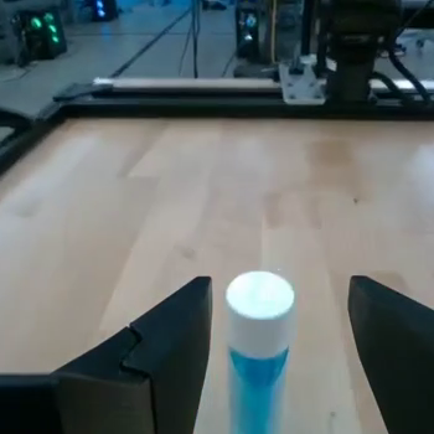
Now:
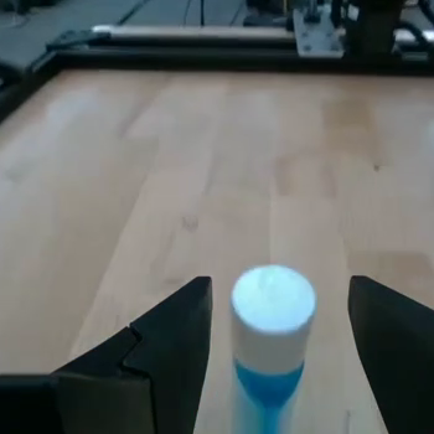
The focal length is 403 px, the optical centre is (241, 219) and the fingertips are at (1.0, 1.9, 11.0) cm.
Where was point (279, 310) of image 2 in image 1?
[267, 301]
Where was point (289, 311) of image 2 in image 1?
[275, 301]
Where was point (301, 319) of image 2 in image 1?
[284, 307]
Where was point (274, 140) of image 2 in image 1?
[264, 178]
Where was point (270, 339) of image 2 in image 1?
[259, 323]
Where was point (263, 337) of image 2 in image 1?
[252, 322]
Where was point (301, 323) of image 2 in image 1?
[284, 310]
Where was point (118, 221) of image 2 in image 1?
[123, 251]
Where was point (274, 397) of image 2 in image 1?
[263, 378]
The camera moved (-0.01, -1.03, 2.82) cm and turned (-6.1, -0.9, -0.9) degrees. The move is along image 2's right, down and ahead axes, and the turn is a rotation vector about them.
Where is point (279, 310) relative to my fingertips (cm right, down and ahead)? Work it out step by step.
Match in image 1: (267, 301)
Lens distortion: small
Corrected for the turn = (267, 301) rotated by (6.1, 0.9, 0.9) degrees = (272, 258)
Disparity in y = 258 - 310 = -52 px
Pixels from centre = 258 - 219 = 39 px
Depth = (focal length * move down - pixels from centre * move ahead) / disparity = (403 * (-1.03) - 39 * 2.82) / (-52) = (-415.09 - 109.98) / (-52) = -525.07 / (-52) = 10.1 cm
Right of the camera = (x - centre x) * depth / focal length = (279 - 241) * 10.1 / 403 = 1.0 cm
Down from the camera = (y - centre y) * depth / focal length = (310 - 219) * 10.1 / 403 = 2.3 cm
From the fingertips = (right, down, depth) - fingertips = (1.0, 2.3, 10.1) - (1.0, 1.9, 11.0) = (0.0, 0.4, -0.9) cm
Would closing now pinch that exact spot? yes
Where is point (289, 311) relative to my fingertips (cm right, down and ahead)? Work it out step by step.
Match in image 1: (275, 301)
Lens distortion: small
Corrected for the turn = (275, 301) rotated by (6.1, 0.9, 0.9) degrees = (280, 258)
Disparity in y = 258 - 311 = -53 px
Pixels from centre = 258 - 219 = 39 px
Depth = (focal length * move down - pixels from centre * move ahead) / disparity = (403 * (-1.03) - 39 * 2.82) / (-53) = (-415.09 - 109.98) / (-53) = -525.07 / (-53) = 9.9 cm
Right of the camera = (x - centre x) * depth / focal length = (289 - 241) * 9.9 / 403 = 1.2 cm
Down from the camera = (y - centre y) * depth / focal length = (311 - 219) * 9.9 / 403 = 2.3 cm
From the fingertips = (right, down, depth) - fingertips = (1.2, 2.3, 9.9) - (1.0, 1.9, 11.0) = (0.2, 0.4, -1.1) cm
Would closing now pinch that exact spot? yes
